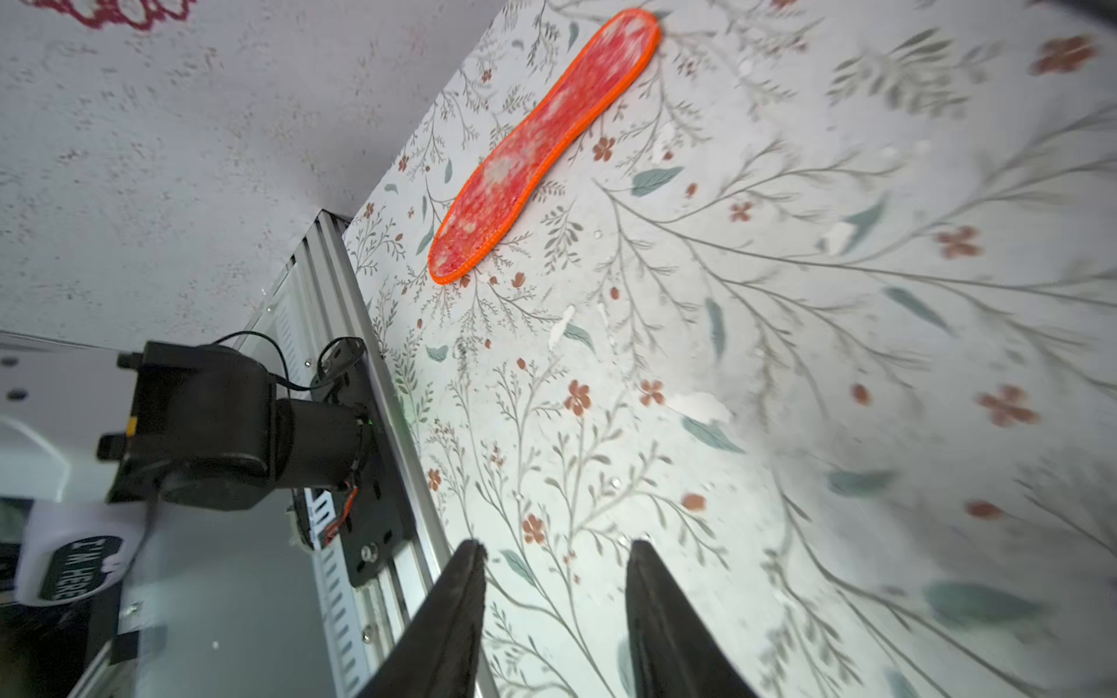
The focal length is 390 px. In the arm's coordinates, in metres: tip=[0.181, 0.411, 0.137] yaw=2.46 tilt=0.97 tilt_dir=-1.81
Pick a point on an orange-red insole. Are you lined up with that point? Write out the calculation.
Orange-red insole: at (618, 52)
Spot straight below the gripper: (689, 536)
Error right in the image ~ -0.007 m
Error up in the image ~ 0.296 m
Image right, in the arm's axes = (cos(yaw), sin(yaw)) = (cos(2.46), sin(2.46)) = (-0.777, 0.630)
Image up, in the arm's axes = (-sin(yaw), cos(yaw)) = (-0.630, -0.777)
Move = error right * image right + error up * image up = -0.007 * (-0.777, 0.630) + 0.296 * (-0.630, -0.777) = (-0.181, -0.234) m
Goal = tip + move = (0.181, 0.411) + (-0.181, -0.234) = (0.000, 0.177) m
Length of the move = sqrt((-0.181)**2 + (-0.234)**2) = 0.296 m
Lined up (within 0.02 m)? 0.296 >= 0.02, so no
